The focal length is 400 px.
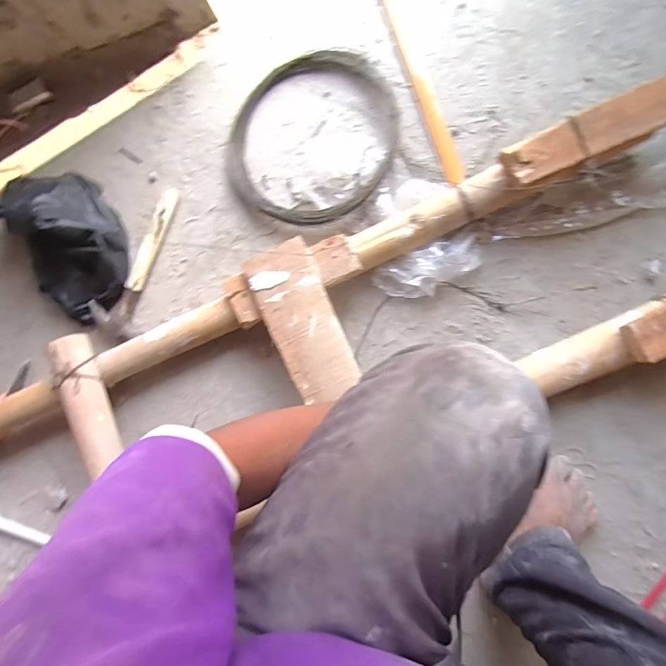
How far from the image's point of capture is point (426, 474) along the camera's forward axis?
0.272 m

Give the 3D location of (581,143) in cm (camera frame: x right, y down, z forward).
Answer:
(31.6, -24.1, 51.1)

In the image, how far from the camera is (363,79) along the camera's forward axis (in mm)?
642

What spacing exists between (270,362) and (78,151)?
51.8 centimetres

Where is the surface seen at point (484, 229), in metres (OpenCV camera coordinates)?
(0.230, -0.158, 0.614)

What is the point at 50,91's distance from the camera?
702 millimetres

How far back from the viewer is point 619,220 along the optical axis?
587 millimetres

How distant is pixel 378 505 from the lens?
0.924ft

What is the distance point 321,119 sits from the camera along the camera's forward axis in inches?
26.44

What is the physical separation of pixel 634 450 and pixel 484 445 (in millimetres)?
479

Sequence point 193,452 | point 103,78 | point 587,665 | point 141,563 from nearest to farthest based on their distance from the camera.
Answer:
point 141,563 < point 193,452 < point 587,665 < point 103,78

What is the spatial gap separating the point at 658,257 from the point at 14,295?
1.087m

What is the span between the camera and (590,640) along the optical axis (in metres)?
0.388

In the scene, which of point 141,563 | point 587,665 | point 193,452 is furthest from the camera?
point 587,665

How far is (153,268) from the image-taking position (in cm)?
71.5

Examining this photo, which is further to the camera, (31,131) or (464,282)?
(31,131)

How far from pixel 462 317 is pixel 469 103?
33.7 cm

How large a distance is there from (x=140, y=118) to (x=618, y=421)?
3.045ft

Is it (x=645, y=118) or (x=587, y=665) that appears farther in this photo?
(x=645, y=118)

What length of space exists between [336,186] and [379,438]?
47.9 cm

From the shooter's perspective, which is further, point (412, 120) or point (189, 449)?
point (412, 120)

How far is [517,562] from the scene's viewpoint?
0.537 m

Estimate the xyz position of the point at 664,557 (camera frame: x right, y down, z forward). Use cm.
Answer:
(47.2, 31.9, 57.3)
